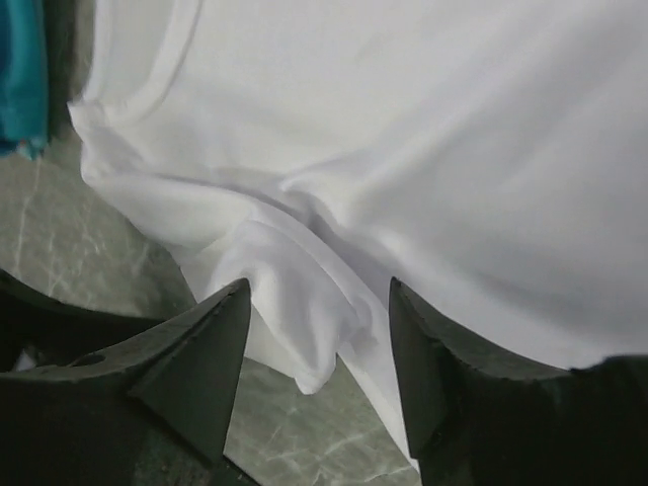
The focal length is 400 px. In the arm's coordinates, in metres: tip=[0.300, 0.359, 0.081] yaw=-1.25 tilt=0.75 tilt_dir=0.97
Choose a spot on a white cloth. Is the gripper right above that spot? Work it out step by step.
White cloth: pixel (314, 149)
Where the gripper would land: (383, 246)
Error right in the picture ≈ -0.038 m
Error up in the picture ≈ 0.046 m
Picture right, in the arm's axes = (cos(yaw), sin(yaw)) = (cos(-1.25), sin(-1.25)) = (0.315, -0.949)
Picture up, in the arm's axes = (-sin(yaw), cos(yaw)) = (0.949, 0.315)
Move = error right * picture right + error up * picture up = -0.038 * (0.315, -0.949) + 0.046 * (0.949, 0.315) = (0.032, 0.051) m
Target = tip + move = (0.300, 0.359) + (0.032, 0.051) = (0.332, 0.410) m
Length of the move = sqrt(0.032^2 + 0.051^2) = 0.060 m
Lined up (within 0.02 m)? 0.060 >= 0.02, so no
